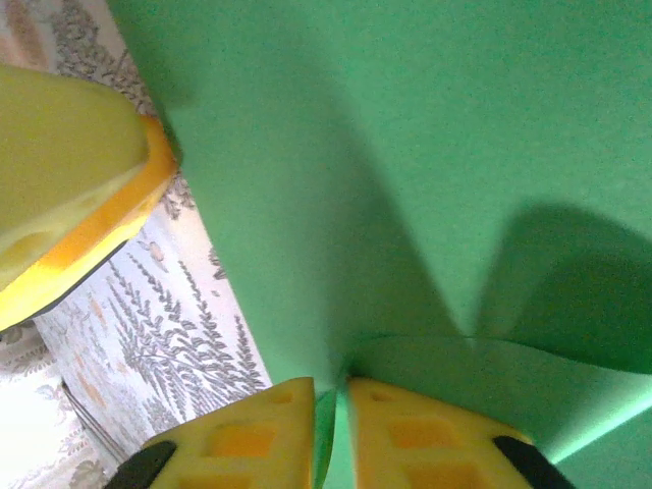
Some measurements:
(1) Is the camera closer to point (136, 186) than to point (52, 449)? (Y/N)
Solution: Y
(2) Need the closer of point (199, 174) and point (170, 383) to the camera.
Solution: Point (199, 174)
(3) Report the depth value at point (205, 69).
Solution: 8.2 centimetres
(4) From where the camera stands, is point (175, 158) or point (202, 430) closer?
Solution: Point (202, 430)
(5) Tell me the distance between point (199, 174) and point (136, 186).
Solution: 1.7 centimetres
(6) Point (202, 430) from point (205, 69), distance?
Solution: 6.9 centimetres
